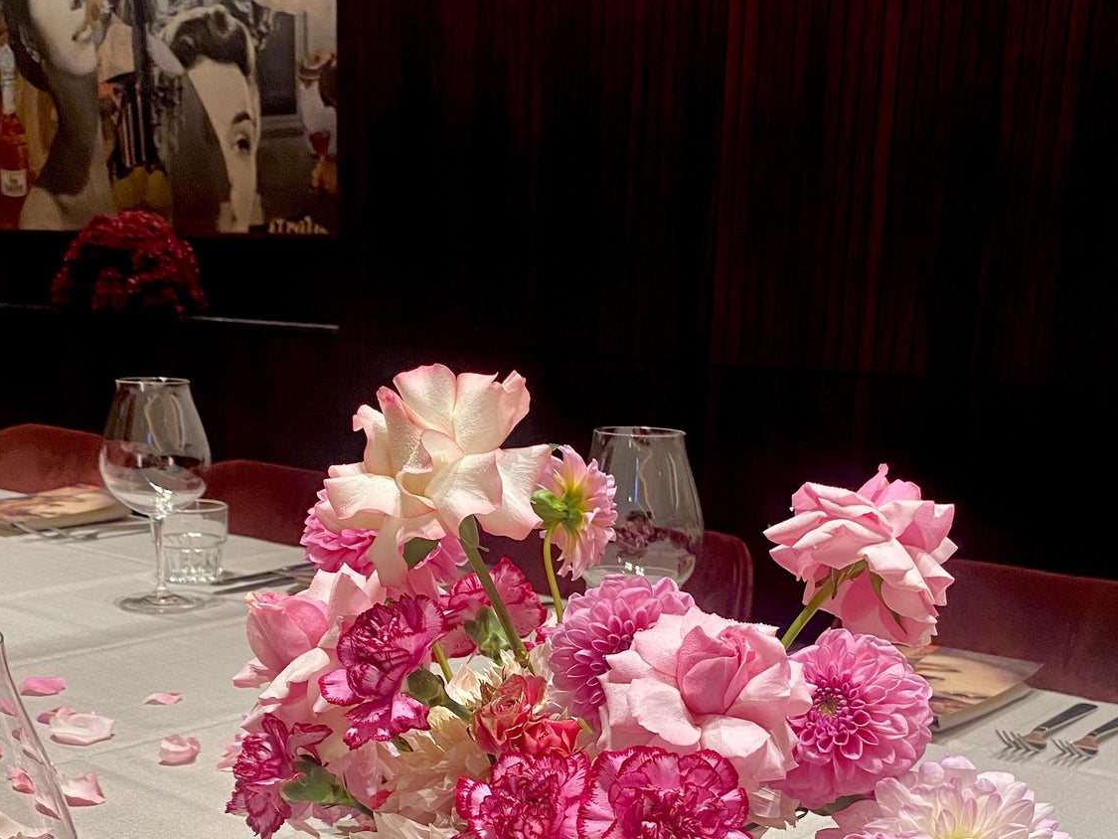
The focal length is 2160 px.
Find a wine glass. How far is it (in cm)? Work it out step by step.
Position in the image: (154, 466)
Endpoints: (150, 374), (160, 611)
Apparent span = sqrt((160 - 150)**2 + (611 - 374)**2) = 237 px
True span ~ 21.5 cm
Depth = focal length * true span / apparent span = 2160 * 21.5 / 237 = 195.9 cm
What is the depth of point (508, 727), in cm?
106.5
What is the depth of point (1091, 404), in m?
2.73
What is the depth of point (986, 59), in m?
2.69
